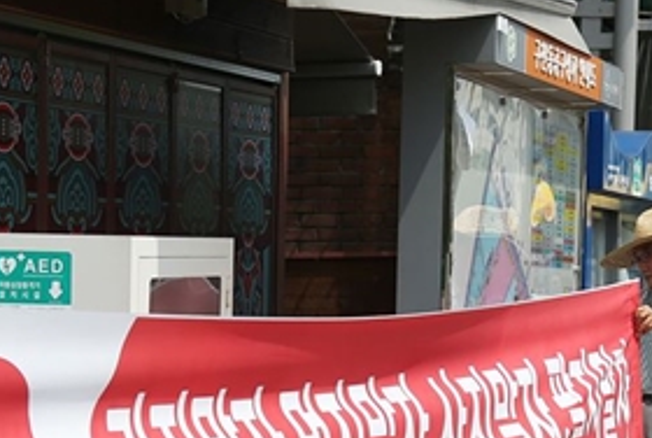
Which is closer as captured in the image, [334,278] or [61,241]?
[61,241]

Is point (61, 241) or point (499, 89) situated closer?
point (61, 241)

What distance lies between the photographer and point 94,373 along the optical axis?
16.5 ft

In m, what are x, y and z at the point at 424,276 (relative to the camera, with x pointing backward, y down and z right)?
(-7.15, 0.21, 0.37)

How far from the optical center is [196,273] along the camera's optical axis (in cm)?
623

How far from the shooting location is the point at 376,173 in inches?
514

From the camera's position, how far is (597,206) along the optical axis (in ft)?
30.9

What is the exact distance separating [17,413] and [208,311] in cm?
172

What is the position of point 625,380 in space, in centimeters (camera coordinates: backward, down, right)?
(-817, 69, 127)

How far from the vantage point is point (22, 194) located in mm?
7495

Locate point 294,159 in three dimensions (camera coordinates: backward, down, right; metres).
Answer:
(-13.22, -0.40, -0.21)

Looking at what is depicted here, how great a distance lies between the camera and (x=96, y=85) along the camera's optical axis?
321 inches

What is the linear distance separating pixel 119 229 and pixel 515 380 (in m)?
2.01

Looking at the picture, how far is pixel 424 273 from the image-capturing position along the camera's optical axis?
714 centimetres

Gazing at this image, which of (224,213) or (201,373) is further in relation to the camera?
(224,213)

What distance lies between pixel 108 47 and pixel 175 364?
3160 mm

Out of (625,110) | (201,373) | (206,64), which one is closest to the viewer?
(201,373)

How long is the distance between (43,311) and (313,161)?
27.5 ft

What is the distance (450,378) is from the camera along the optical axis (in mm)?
6812

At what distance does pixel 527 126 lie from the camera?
8084 mm

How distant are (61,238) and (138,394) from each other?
2.85 feet

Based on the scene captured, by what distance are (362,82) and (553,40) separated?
11.2ft

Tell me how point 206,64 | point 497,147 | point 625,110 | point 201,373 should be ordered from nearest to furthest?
1. point 201,373
2. point 497,147
3. point 206,64
4. point 625,110
